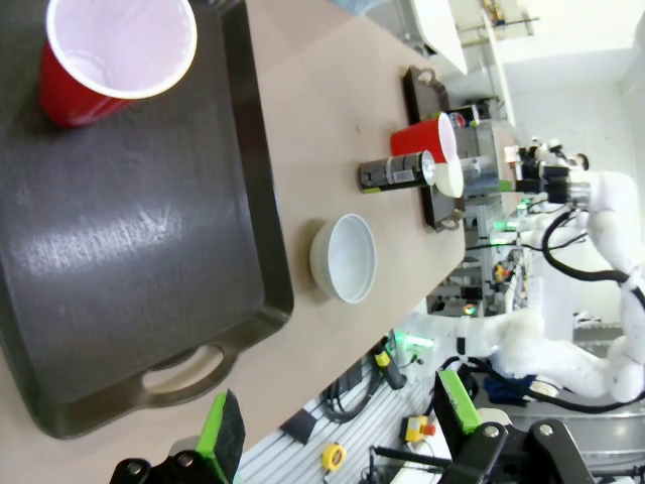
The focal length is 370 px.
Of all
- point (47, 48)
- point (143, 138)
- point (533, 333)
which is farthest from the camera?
point (533, 333)

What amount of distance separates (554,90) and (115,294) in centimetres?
450.4

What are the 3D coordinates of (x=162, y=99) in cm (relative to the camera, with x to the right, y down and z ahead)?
(-14.0, -13.9, 29.9)

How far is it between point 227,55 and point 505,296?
2660 mm

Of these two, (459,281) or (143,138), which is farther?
(459,281)

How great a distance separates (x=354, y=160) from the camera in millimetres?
553

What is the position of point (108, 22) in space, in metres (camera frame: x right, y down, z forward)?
(-0.146, -0.160, 0.193)

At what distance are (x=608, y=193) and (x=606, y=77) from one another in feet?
12.456

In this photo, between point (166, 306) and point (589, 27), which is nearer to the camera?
point (166, 306)

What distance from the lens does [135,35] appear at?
20.4 centimetres

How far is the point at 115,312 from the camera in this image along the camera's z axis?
0.869ft

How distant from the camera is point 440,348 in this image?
976mm

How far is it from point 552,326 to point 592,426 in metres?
1.915

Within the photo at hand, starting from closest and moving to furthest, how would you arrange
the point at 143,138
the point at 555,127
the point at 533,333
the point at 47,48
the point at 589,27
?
the point at 47,48
the point at 143,138
the point at 533,333
the point at 589,27
the point at 555,127

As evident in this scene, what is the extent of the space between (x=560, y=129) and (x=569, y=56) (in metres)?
0.945

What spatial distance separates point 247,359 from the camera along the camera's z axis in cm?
38.2

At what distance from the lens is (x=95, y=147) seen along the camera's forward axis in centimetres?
24.9

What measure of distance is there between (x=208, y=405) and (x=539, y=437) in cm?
32.7

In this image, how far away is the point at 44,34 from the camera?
0.649ft

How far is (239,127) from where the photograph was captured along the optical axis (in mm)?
370

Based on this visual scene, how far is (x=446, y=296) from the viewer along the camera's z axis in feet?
9.584

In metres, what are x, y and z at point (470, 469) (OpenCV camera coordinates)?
(0.038, 0.054, 0.073)

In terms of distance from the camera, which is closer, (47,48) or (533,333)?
(47,48)
